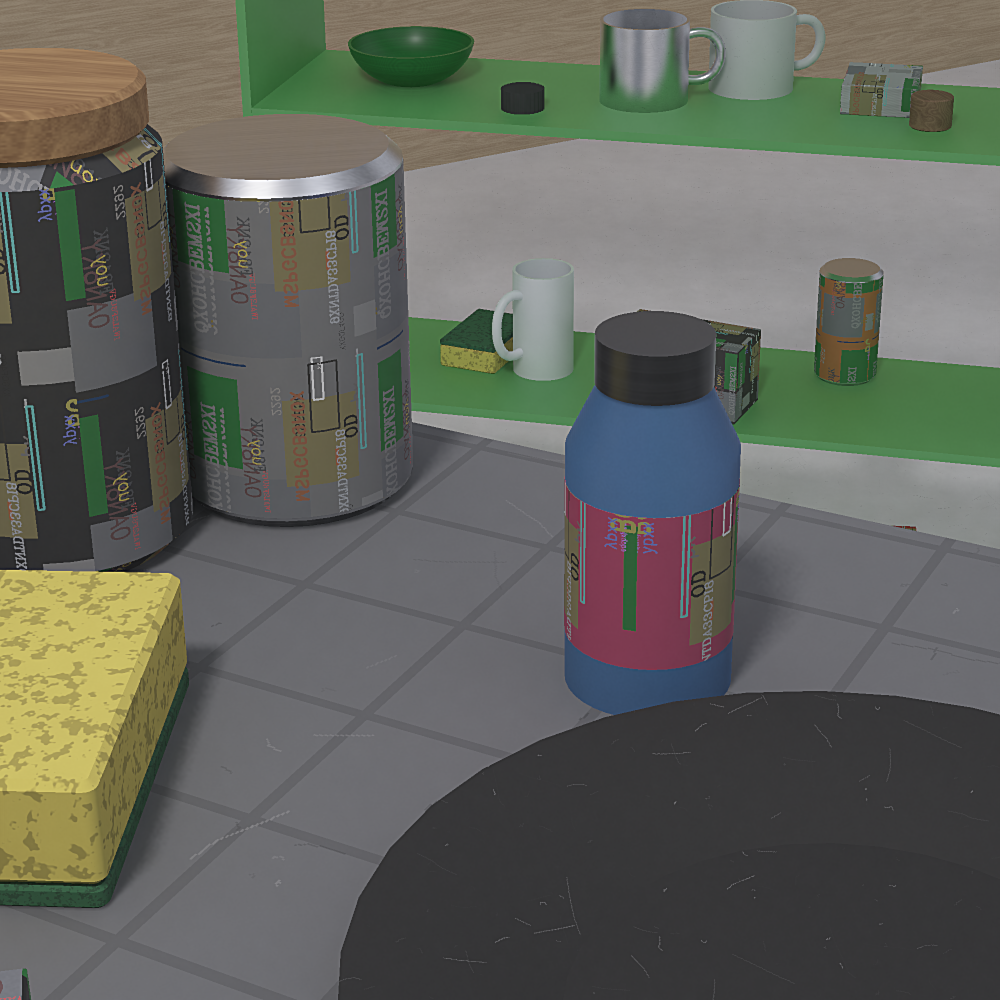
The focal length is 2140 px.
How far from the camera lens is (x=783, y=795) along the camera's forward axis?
19.92 inches

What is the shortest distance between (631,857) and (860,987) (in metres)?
0.063

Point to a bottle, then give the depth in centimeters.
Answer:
(650, 519), 52.7 centimeters

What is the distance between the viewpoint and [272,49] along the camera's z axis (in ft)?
7.132

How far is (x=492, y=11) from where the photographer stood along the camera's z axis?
392.1 cm

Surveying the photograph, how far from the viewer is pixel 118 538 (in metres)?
0.615

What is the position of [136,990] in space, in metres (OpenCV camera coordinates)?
(-0.078, 0.105, 0.459)

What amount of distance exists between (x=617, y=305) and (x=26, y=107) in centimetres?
280.0

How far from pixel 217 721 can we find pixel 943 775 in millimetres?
185

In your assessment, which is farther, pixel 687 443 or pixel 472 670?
pixel 472 670

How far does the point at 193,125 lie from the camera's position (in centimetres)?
370.2

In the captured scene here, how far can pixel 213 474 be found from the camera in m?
0.648

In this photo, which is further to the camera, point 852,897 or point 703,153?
point 703,153

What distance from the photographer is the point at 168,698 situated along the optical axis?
0.543m

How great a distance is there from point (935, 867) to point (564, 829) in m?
0.085

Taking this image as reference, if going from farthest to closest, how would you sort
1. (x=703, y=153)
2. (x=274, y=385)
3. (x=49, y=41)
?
1. (x=703, y=153)
2. (x=49, y=41)
3. (x=274, y=385)

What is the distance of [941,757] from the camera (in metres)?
0.512

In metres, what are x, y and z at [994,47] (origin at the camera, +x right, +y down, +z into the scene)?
(1.061, -0.971, 4.589)
